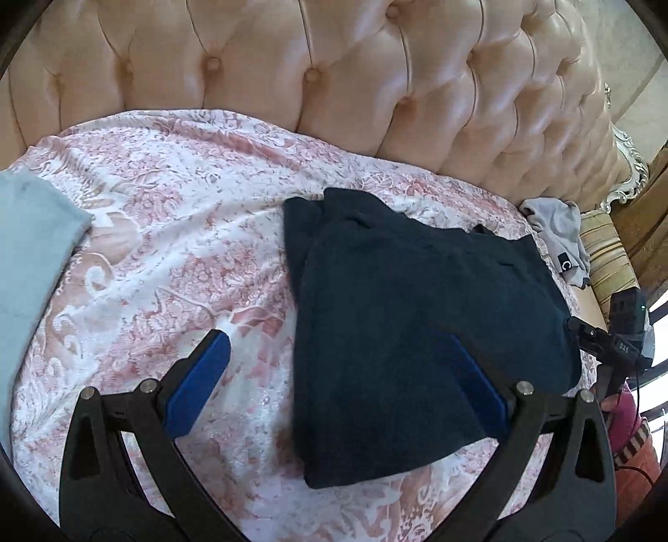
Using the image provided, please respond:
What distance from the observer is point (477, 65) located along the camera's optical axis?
0.259m

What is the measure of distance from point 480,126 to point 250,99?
38.0 centimetres

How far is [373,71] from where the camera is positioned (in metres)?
0.259

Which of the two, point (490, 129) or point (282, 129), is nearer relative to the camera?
point (282, 129)

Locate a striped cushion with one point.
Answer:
(606,259)

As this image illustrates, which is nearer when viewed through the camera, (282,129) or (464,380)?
(464,380)

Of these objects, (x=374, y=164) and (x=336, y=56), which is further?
(x=374, y=164)

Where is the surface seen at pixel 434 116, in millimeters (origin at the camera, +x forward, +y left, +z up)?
(332, -151, 228)

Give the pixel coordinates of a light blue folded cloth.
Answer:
[29,259]

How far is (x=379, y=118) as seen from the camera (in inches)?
12.68

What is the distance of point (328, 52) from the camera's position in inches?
9.03

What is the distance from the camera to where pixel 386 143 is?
0.361 metres

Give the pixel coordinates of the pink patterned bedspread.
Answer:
[167,259]

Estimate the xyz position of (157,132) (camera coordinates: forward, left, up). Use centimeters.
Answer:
(21.8, 21.4, 15.5)

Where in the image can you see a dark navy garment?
(418, 313)

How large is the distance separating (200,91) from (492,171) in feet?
1.832

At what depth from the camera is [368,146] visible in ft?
1.179

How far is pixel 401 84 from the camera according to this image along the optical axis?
0.279 meters

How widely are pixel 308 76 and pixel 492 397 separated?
344mm

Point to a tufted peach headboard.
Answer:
(334, 84)

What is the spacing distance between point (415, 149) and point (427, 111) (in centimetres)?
7.2

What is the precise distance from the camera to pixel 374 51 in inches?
9.29
